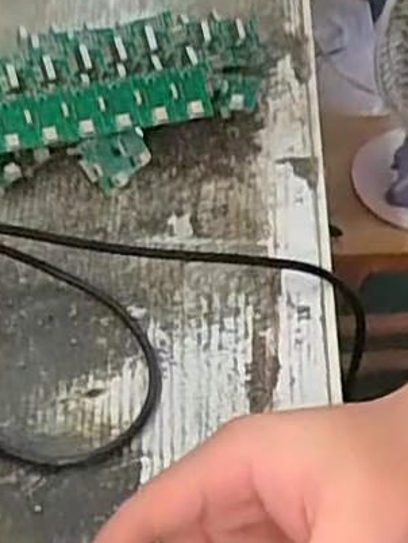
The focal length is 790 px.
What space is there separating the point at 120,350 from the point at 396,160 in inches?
22.72

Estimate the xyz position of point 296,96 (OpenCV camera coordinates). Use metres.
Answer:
(0.054, -0.101, 0.488)

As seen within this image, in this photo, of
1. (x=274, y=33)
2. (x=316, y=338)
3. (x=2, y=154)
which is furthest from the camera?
(x=274, y=33)

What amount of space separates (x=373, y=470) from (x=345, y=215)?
650 mm

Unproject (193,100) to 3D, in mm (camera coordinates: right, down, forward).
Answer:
(-6, -90, 440)

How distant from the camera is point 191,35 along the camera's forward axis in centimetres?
47.9

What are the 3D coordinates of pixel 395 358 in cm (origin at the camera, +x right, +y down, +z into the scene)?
(25.4, 11.8, 105.7)

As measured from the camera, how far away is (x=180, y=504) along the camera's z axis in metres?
0.248

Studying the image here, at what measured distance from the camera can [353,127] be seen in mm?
941

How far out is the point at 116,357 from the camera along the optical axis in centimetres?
36.5

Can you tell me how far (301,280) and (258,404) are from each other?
0.072 metres

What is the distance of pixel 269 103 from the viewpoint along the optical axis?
48.0cm

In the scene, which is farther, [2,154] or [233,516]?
[2,154]

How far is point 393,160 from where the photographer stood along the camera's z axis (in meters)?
0.880

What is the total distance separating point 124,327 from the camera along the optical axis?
14.80 inches

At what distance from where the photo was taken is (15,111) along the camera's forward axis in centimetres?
42.4

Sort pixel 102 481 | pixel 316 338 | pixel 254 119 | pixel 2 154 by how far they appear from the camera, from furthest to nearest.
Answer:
pixel 254 119 > pixel 2 154 > pixel 316 338 > pixel 102 481

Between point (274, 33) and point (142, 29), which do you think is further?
point (274, 33)

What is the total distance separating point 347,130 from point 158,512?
0.747 m

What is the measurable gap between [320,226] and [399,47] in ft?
1.157

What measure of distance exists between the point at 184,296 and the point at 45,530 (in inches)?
5.31

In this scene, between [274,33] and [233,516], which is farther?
[274,33]

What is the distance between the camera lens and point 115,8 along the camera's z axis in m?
0.557
